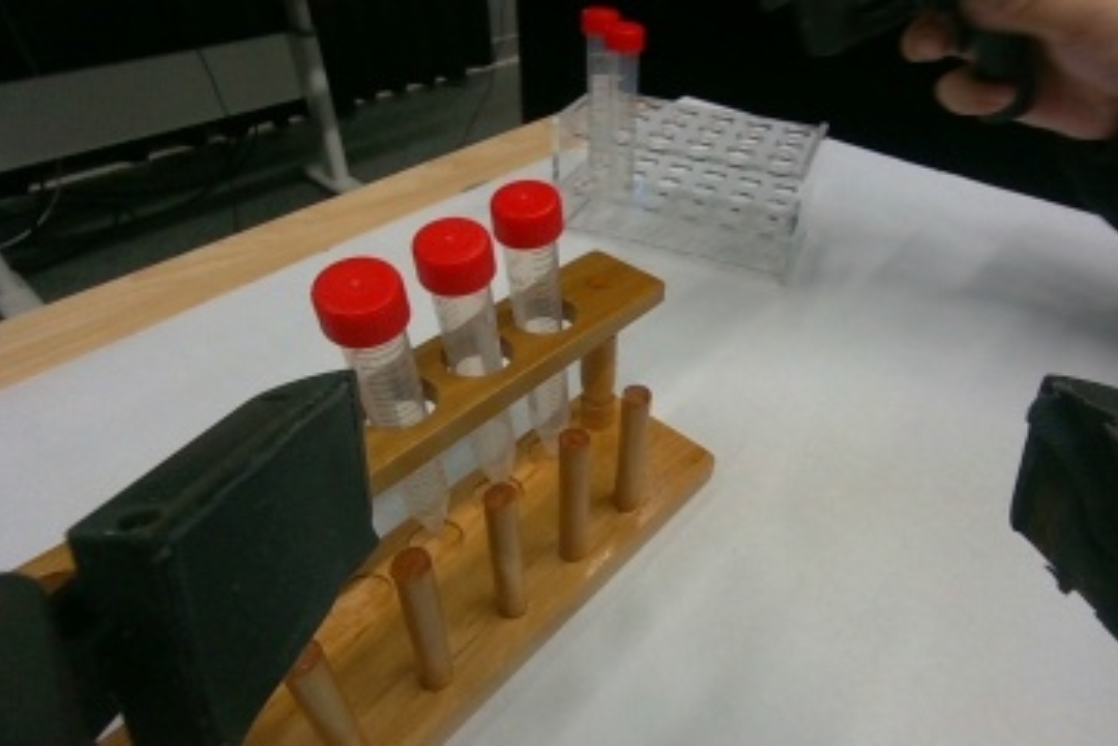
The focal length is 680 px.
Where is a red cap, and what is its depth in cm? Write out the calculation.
Location: (358, 299)
Opposite edges: (317, 317), (403, 288)
Size in pixels = √((403 − 317)² + (317 − 288)²) = 91 px
Real size ≈ 2.0 cm
Distance = focal length × real size ÷ size in pixels = 680 × 2.0 ÷ 91 = 14.9 cm
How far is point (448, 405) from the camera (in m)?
0.194
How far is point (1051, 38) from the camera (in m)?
0.287
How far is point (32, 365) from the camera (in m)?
0.353
